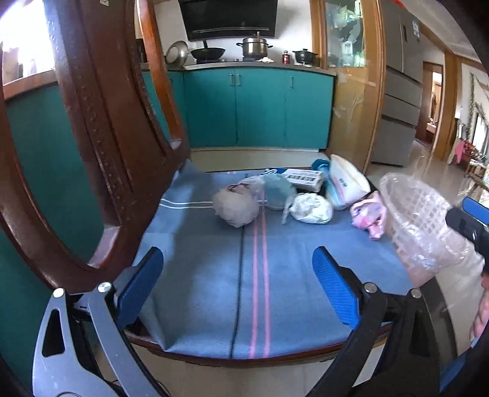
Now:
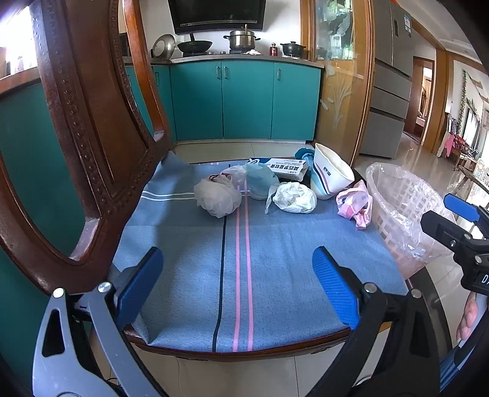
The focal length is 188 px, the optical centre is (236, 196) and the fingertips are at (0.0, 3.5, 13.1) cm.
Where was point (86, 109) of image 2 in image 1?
[105, 113]
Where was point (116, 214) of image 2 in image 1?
[135, 222]
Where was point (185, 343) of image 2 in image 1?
[202, 350]
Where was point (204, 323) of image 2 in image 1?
[221, 330]
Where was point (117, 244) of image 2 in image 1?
[135, 251]
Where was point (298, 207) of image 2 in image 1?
[314, 218]
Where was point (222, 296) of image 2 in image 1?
[239, 304]
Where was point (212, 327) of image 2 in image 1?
[229, 334]
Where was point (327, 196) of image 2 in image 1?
[342, 207]
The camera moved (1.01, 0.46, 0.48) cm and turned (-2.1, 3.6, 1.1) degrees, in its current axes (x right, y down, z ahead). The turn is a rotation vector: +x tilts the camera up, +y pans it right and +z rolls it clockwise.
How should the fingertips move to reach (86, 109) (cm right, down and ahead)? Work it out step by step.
In image 1: (105, 113)
Lens distortion: too large to triangulate
Estimated depth ≈ 15.1 cm
Right of the camera ≈ -17.7 cm
Down from the camera ≈ -10.4 cm
From the fingertips = (right, down, depth) - fingertips = (-17.7, -10.4, 15.1) - (0.0, 3.5, 13.1) = (-17.7, -13.9, 2.0) cm
Would closing now pinch that exact spot? no
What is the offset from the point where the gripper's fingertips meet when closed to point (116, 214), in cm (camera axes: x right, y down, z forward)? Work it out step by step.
In image 1: (135, 222)
Lens distortion: too large to triangulate
Estimated depth ≈ 19.9 cm
Right of the camera ≈ -14.9 cm
Down from the camera ≈ 2.2 cm
From the fingertips = (right, down, depth) - fingertips = (-14.9, 2.2, 19.9) - (0.0, 3.5, 13.1) = (-14.9, -1.3, 6.8) cm
Would closing now pinch that exact spot? no
